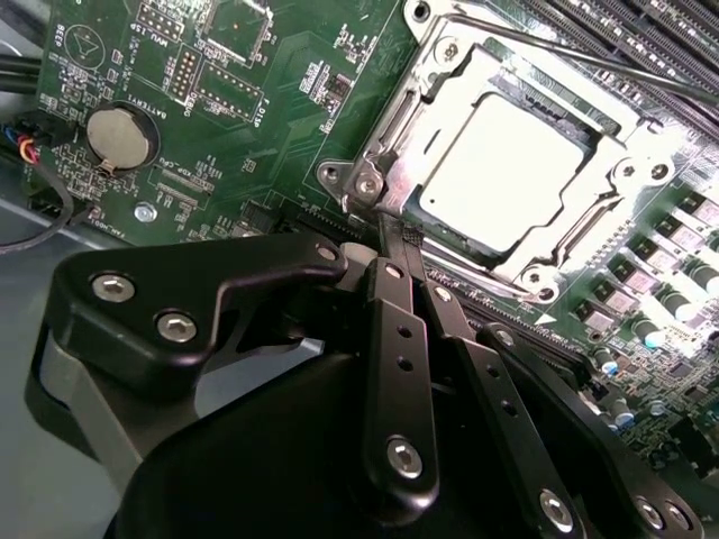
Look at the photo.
Less than 0.2 meters between the lens and the green motherboard at x=280, y=67? Yes or no? Answer: yes
Need depth of the coin battery at x=123, y=133 from the camera. (Unit: meters) Roughly is fine. Just the number. Answer: 0.14
Could you work out the distance between the coin battery at x=123, y=133 and the cpu cover at x=495, y=79 (meters)? Roughly is fine. Just the number. Answer: 0.12
The thin lever rod at x=561, y=46 is how far from the camera (meters)? Roughly is fine. Just the number. Answer: 0.13
For this image, is the camera closer to the surface at x=192, y=279 or not, when compared with the surface at x=353, y=88? Yes or no? Answer: yes
